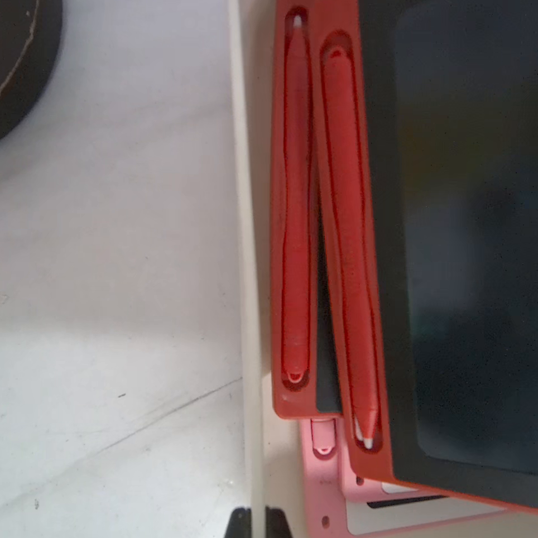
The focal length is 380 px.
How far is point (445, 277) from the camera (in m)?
0.104
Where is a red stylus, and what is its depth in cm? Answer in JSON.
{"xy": [295, 208], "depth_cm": 12.6}
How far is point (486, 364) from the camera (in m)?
0.100
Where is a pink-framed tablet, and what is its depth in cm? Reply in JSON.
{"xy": [322, 498], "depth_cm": 14.9}
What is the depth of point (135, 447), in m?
0.153
